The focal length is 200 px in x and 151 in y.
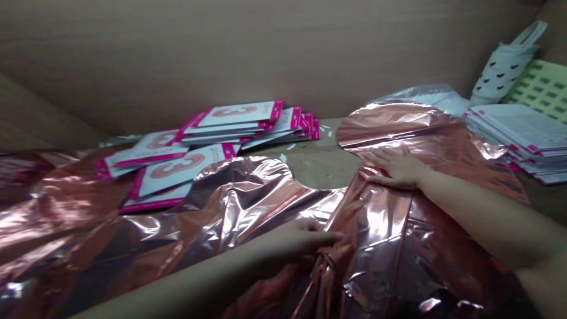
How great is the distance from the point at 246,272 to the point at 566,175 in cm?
56.0

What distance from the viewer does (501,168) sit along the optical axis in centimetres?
27.9

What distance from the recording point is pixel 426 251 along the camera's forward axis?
22.2 centimetres

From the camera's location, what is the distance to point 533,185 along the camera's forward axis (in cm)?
23.0

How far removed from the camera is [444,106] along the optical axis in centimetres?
41.7

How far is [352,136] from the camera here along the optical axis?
48.6 centimetres

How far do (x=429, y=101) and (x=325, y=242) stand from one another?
1.734 feet

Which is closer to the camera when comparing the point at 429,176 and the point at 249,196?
the point at 429,176

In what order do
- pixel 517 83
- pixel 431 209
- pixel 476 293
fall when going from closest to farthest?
pixel 476 293 → pixel 431 209 → pixel 517 83

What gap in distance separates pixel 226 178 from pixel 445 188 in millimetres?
399

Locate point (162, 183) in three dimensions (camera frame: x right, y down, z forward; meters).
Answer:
(-0.217, 0.065, 0.481)

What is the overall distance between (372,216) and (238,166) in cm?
29.6

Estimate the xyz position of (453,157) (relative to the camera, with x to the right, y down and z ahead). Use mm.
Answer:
(371, -8, 345)

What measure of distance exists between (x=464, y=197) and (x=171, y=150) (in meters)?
0.60

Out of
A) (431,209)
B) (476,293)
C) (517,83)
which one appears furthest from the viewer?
(517,83)

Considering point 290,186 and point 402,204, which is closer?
point 402,204

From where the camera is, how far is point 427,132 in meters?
0.41

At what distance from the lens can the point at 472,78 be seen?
0.42 meters

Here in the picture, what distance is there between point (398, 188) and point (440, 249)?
0.471 feet

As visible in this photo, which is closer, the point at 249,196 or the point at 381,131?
the point at 249,196

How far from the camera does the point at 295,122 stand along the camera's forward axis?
52.9 centimetres

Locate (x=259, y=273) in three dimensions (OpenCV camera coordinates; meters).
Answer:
(-0.022, 0.146, 0.202)

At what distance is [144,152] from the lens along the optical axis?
0.59 meters
